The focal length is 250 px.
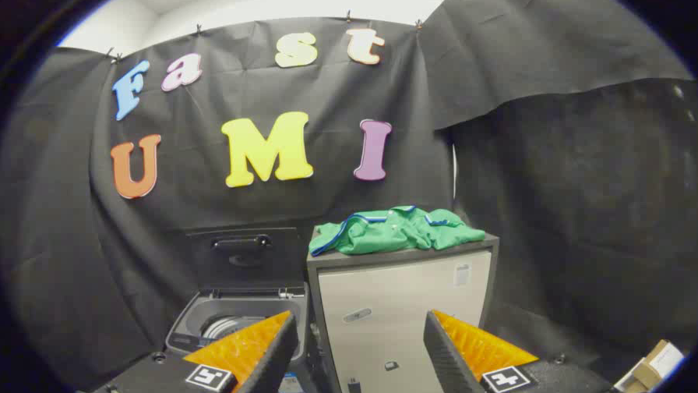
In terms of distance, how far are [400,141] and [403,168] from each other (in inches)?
5.27

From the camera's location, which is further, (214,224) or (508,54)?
(214,224)

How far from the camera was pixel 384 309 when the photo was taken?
0.41 meters

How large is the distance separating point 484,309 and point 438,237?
23.7cm

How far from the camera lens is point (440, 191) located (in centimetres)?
103.5

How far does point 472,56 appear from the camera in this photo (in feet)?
2.31

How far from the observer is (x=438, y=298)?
1.390ft

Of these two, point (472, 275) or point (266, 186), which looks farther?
point (266, 186)

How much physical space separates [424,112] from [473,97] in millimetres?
291

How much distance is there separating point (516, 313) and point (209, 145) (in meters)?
1.44

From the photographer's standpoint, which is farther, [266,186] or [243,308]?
[266,186]

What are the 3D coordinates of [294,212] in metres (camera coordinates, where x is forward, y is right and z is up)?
(1.003, -0.224, -0.072)

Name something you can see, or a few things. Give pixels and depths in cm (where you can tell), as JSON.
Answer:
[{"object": "black cloth wall", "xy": [586, 191]}, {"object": "green clothes", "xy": [395, 230], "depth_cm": 47.3}, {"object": "cabinet", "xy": [399, 340], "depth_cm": 42.3}]

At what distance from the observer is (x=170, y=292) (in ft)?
2.98

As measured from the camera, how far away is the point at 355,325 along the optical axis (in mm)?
411

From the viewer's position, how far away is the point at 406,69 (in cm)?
102.0

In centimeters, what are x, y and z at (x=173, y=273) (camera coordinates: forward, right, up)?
(91.5, -84.5, -38.5)

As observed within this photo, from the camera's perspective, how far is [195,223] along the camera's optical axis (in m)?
0.93
